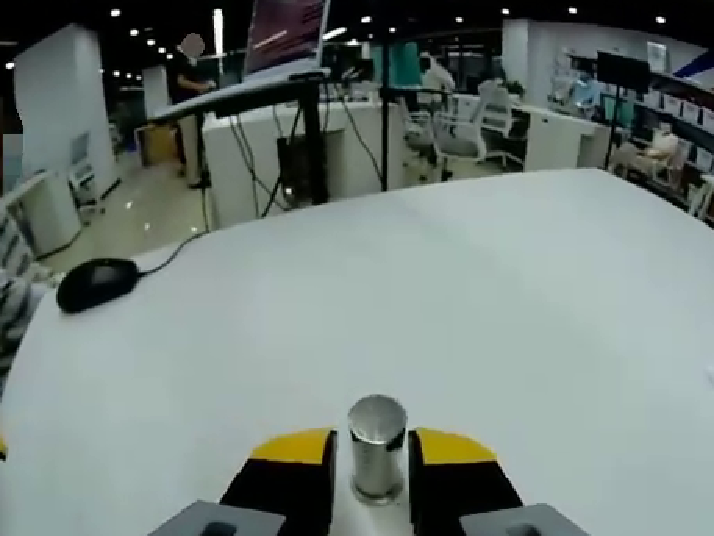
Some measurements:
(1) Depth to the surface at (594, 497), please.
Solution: The camera is 10.6 cm from the surface at (594, 497).
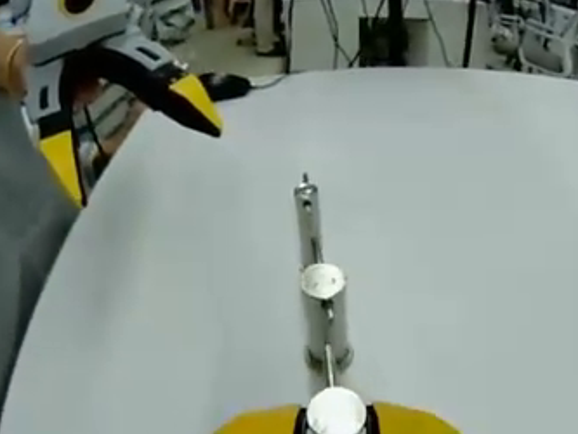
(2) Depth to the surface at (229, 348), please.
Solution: The camera is 20.1 cm from the surface at (229, 348).
